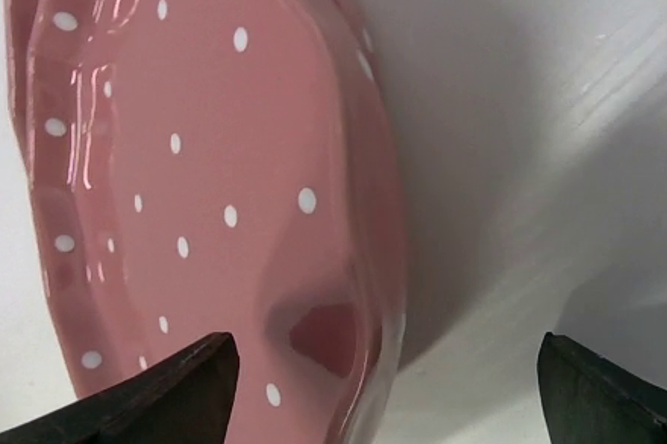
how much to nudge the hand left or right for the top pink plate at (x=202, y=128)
To line the gripper up with the top pink plate at (x=202, y=128), it needs to move 5.8 centimeters to the left.

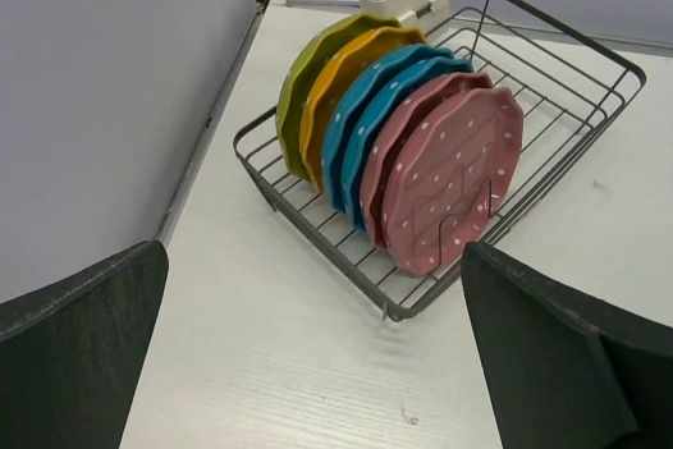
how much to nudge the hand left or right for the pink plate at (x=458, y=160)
To line the gripper up with the pink plate at (x=458, y=160), it needs to move 11.9 centimeters to the right.

